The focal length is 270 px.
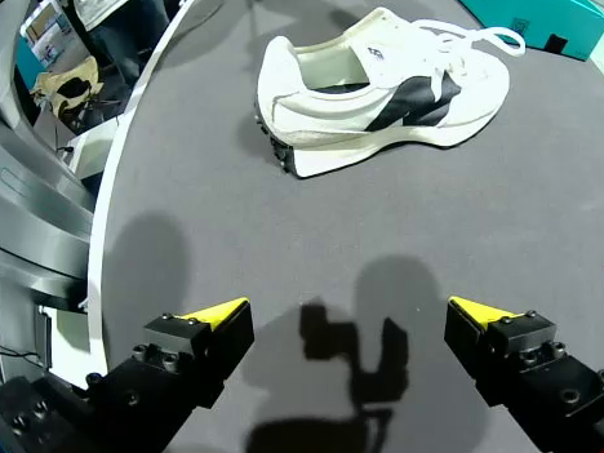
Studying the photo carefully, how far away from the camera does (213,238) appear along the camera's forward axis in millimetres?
261

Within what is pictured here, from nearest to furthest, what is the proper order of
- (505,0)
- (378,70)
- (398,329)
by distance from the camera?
(378,70) < (398,329) < (505,0)

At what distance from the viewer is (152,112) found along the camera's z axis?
0.35 m

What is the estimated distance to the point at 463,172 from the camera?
0.24 m

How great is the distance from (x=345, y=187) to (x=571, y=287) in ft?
0.88

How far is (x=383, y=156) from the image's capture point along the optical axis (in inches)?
10.18

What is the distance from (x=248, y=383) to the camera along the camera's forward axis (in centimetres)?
21.2

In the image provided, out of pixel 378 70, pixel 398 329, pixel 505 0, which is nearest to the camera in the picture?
pixel 378 70

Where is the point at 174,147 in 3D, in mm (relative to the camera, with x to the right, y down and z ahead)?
(-164, -94, 311)

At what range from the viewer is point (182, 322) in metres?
0.08

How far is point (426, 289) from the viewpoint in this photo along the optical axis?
212 millimetres

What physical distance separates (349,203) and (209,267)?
146mm

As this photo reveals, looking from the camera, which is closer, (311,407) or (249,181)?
(311,407)

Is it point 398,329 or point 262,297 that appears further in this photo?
point 262,297

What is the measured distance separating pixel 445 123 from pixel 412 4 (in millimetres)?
344

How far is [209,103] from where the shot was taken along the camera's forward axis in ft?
1.07

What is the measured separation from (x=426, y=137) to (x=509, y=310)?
19.0 cm

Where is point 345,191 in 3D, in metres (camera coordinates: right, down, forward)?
(0.040, -0.033, 0.253)

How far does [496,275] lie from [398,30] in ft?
0.80

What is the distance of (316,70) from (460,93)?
0.14 m

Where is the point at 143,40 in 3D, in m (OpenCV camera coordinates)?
(-0.773, -0.800, 0.879)

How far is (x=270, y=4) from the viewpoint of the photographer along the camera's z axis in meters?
0.41

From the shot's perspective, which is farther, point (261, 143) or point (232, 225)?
point (261, 143)
